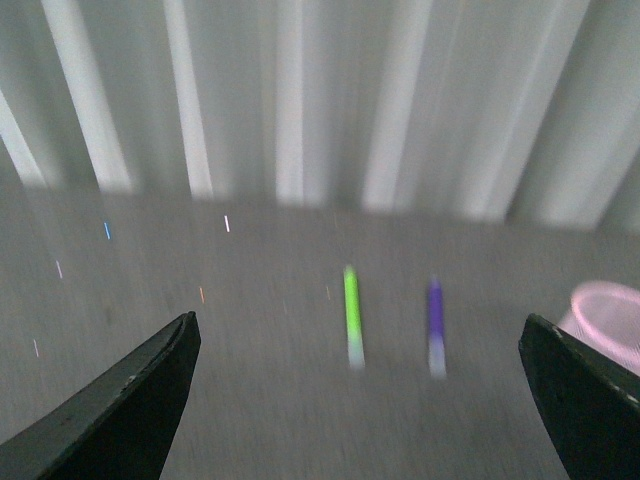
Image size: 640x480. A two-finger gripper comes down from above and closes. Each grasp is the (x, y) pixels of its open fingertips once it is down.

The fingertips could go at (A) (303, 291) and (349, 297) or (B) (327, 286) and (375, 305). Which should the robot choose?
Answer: B

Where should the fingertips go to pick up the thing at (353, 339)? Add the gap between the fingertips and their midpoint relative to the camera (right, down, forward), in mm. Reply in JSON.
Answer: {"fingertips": [[336, 310], [368, 312]], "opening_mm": 38, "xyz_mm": [38, 77, 468]}

